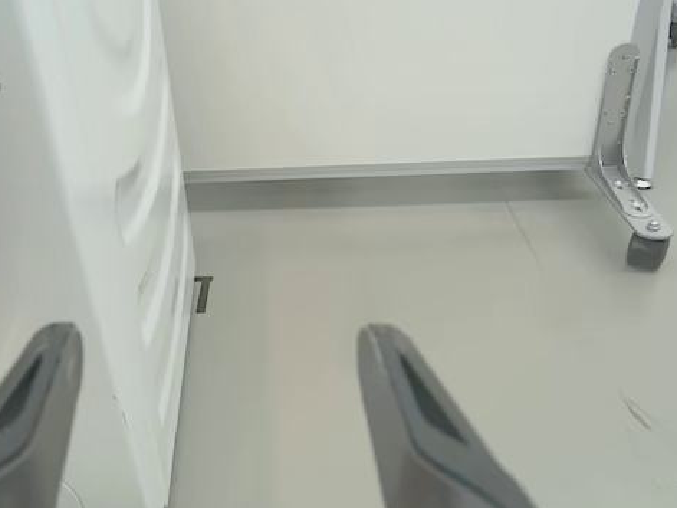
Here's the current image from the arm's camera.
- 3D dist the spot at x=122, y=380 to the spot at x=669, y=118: 114.4 cm
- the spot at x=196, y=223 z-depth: 104.1 cm
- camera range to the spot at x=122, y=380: 46.3 cm
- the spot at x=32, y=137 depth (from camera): 34.6 cm
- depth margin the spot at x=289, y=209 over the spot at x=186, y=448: 40.1 cm
